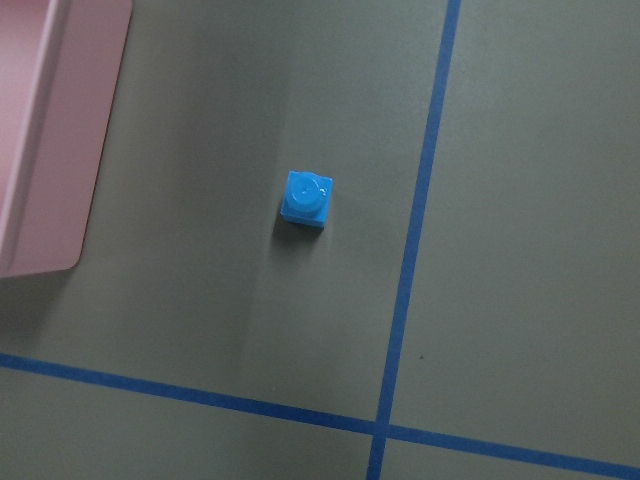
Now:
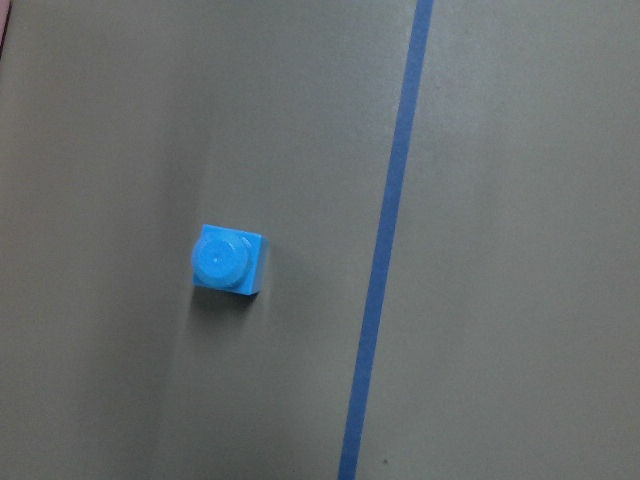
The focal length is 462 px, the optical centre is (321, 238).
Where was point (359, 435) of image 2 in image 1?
[401, 337]
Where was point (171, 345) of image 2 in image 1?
[257, 267]
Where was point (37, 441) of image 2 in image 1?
[155, 339]
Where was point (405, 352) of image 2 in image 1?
[437, 274]
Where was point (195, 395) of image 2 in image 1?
[275, 305]
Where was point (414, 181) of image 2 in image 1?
[444, 144]
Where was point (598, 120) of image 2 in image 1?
[589, 97]
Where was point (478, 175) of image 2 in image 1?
[494, 139]
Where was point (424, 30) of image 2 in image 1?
[452, 28]
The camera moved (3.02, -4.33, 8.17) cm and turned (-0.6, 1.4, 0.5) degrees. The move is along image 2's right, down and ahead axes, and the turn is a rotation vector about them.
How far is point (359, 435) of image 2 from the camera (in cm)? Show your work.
Match in image 1: (401, 337)
Lens distortion: small
With the camera's turn undone = (401, 337) rotated by (0.6, -1.4, -0.5) degrees = (390, 331)
Parallax in y = 331 − 435 = -104 px
Pixels from centre = 331 − 238 = 93 px
Depth = (focal length × move down − pixels from centre × move ahead) / parallax = (462 × (-4.33) − 93 × 8.17) / (-104) = (-2000.46 − 759.81) / (-104) = -2760.27 / (-104) = 26.5 cm
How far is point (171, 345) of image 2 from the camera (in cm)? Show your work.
Match in image 1: (257, 267)
Lens distortion: small
With the camera's turn undone = (257, 267) rotated by (0.6, -1.4, -0.5) degrees = (246, 263)
Parallax in y = 263 − 345 = -82 px
Pixels from centre = 263 − 238 = 25 px
Depth = (focal length × move down − pixels from centre × move ahead) / parallax = (462 × (-4.33) − 25 × 8.17) / (-82) = (-2000.46 − 204.25) / (-82) = -2204.71 / (-82) = 26.9 cm
